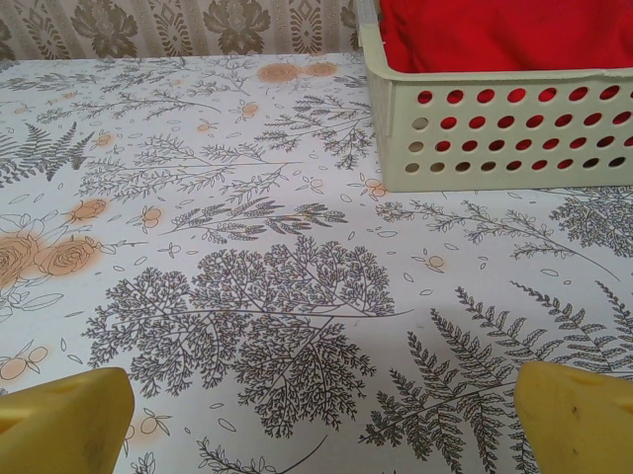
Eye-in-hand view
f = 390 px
### Which horizontal side of the robot's hand does the t-shirt @ <495, 34> occupy in the photo?
right

### As pictured, is the basket @ <495, 168> to the left or the right of the gripper fingers?
right

### In the image, which vertical direction moves the gripper away from the t-shirt @ <495, 34>?
down

### Compared with the t-shirt @ <495, 34>, is the basket @ <495, 168> down or up in the picture?
down

